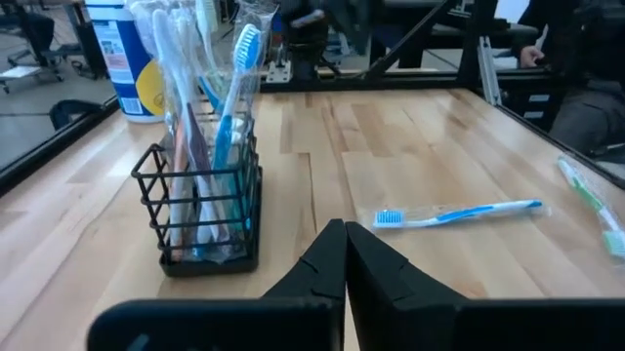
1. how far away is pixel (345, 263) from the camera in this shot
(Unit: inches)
Depth: 3.0 inches.
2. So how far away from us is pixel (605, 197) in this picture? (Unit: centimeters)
Maybe 27.9 centimeters.
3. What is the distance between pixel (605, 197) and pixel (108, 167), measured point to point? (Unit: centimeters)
The distance is about 47.9 centimeters.
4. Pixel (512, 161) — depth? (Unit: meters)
About 0.339 meters.
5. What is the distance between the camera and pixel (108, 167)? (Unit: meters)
Its depth is about 0.329 meters.
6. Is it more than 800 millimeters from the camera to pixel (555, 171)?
no
